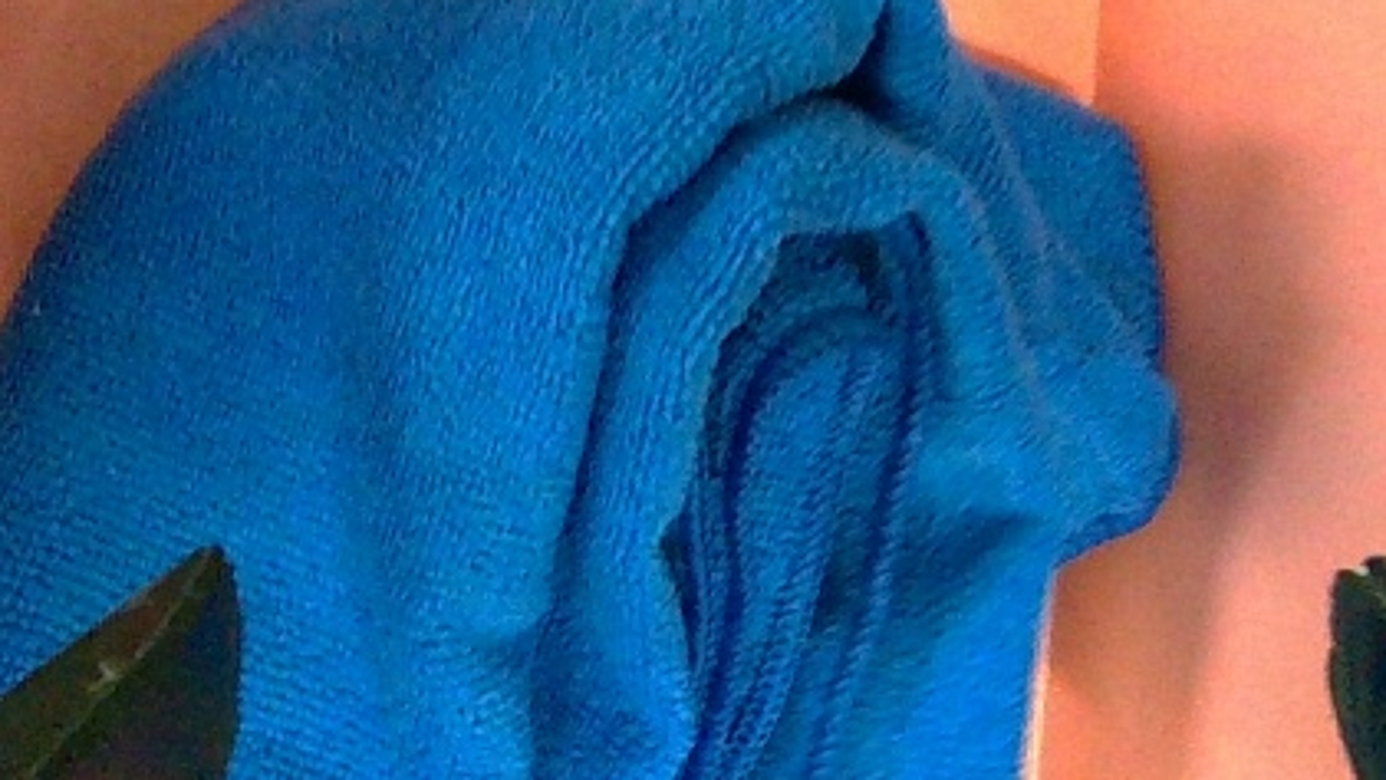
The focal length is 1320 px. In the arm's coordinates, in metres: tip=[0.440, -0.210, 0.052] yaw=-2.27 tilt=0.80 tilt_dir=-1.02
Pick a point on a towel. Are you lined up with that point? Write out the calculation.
Towel: pixel (590, 478)
Going straight down, the gripper lands at: (539, 591)
Error right in the image ≈ 0.005 m
Error up in the image ≈ 0.014 m
Image right, in the arm's axes = (cos(yaw), sin(yaw)) = (cos(-2.27), sin(-2.27)) = (-0.644, -0.765)
Image up, in the arm's axes = (-sin(yaw), cos(yaw)) = (0.765, -0.644)
Move = error right * image right + error up * image up = 0.005 * (-0.644, -0.765) + 0.014 * (0.765, -0.644) = (0.007, -0.013) m
New position = tip + move = (0.440, -0.210) + (0.007, -0.013) = (0.447, -0.223) m
Distance to move = sqrt(0.007^2 + (-0.013)^2) = 0.015 m
Lined up (within 0.02 m)? 0.015 < 0.02, so yes
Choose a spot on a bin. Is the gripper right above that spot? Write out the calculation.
Bin: pixel (1315, 284)
Going straight down, the gripper lands at: (539, 591)
Error right in the image ≈ 0.120 m
Error up in the image ≈ 0.049 m
Image right, in the arm's axes = (cos(yaw), sin(yaw)) = (cos(-2.27), sin(-2.27)) = (-0.644, -0.765)
Image up, in the arm's axes = (-sin(yaw), cos(yaw)) = (0.765, -0.644)
Move = error right * image right + error up * image up = 0.120 * (-0.644, -0.765) + 0.049 * (0.765, -0.644) = (-0.040, -0.123) m
New position = tip + move = (0.440, -0.210) + (-0.040, -0.123) = (0.400, -0.333) m
Distance to move = sqrt((-0.040)^2 + (-0.123)^2) = 0.129 m
Lined up (within 0.02 m)? 0.129 >= 0.02, so no
